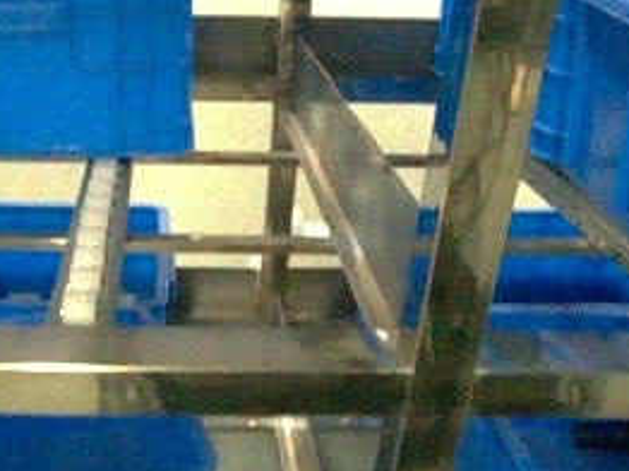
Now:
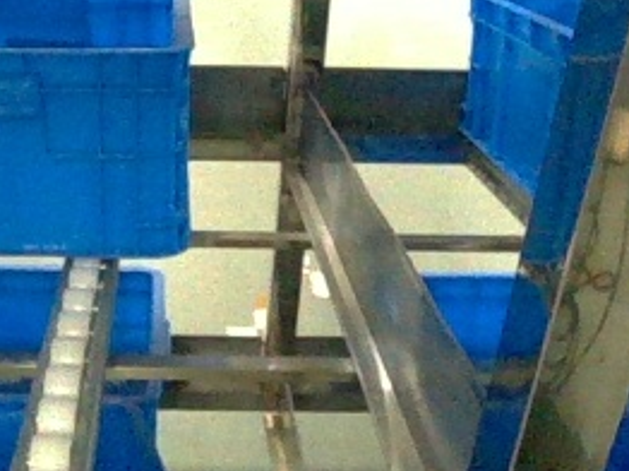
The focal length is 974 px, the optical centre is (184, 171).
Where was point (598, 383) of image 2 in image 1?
[495, 167]
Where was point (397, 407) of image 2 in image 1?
[366, 265]
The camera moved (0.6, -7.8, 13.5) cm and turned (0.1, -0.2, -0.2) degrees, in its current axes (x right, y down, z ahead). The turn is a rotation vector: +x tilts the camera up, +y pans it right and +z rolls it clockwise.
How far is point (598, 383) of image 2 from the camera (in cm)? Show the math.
Match in image 1: (495, 167)
Lens distortion: small
Without the rotation = (495, 167) rotated by (-0.1, 0.2, 0.2) degrees = (499, 170)
Parallax in y = 170 − 383 = -213 px
Pixels from centre = 170 − 171 = -1 px
Depth = (focal length × move down − pixels from centre × move ahead) ÷ parallax = (974 × (-7.8) − (-1) × 13.5) ÷ (-213) = (-7597.2 − (-13.5)) ÷ (-213) = -7583.7 ÷ (-213) = 35.6 cm
